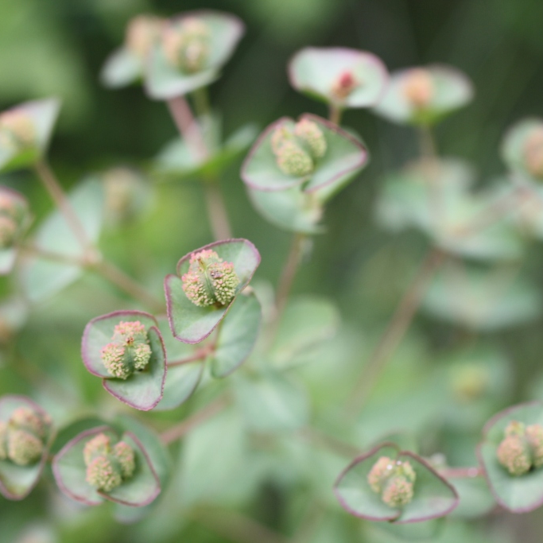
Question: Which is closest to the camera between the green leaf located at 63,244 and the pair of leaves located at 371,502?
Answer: The nearer to the camera, of the green leaf located at 63,244 and the pair of leaves located at 371,502, is the pair of leaves.

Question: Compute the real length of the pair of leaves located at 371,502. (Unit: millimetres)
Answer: From one end to the other, the pair of leaves located at 371,502 is roughly 13 mm.

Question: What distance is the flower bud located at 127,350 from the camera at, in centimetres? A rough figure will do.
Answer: The z-distance from the camera to the flower bud located at 127,350 is 11 cm.

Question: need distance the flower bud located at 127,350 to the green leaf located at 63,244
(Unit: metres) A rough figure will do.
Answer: From the flower bud located at 127,350 to the green leaf located at 63,244 it is 0.04 m.

